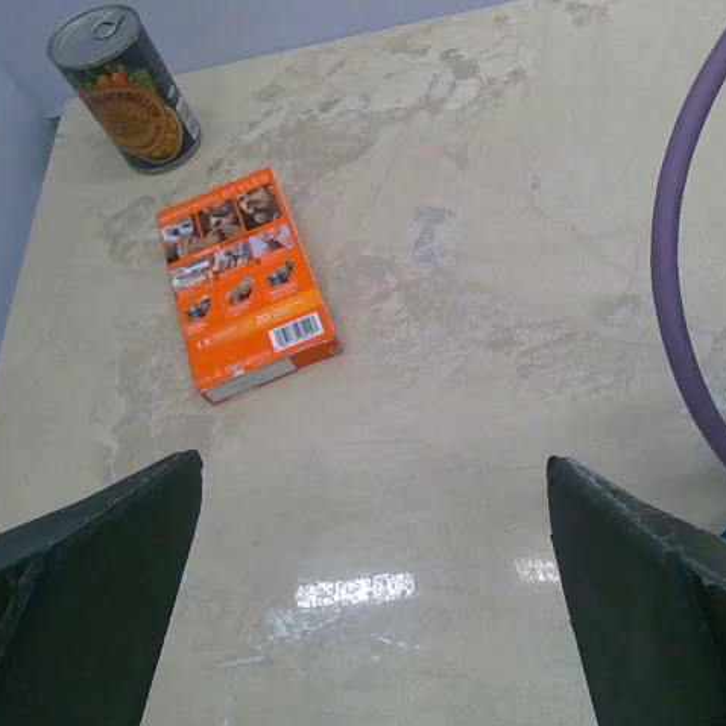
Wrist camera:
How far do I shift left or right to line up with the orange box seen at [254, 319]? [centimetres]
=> Laterally, the orange box seen at [254, 319] lies away from the gripper tips by 9.3cm to the left.
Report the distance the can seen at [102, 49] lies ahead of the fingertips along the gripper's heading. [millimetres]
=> Along the tool axis, the can seen at [102, 49] sits beyond the tool tip by 391mm.
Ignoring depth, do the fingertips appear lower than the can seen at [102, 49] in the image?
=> Yes.
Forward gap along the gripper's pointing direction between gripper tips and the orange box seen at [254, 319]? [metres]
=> In the pointing direction, the distance still to close between the jaws and the orange box seen at [254, 319] is 0.215m.
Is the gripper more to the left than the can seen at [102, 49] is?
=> no
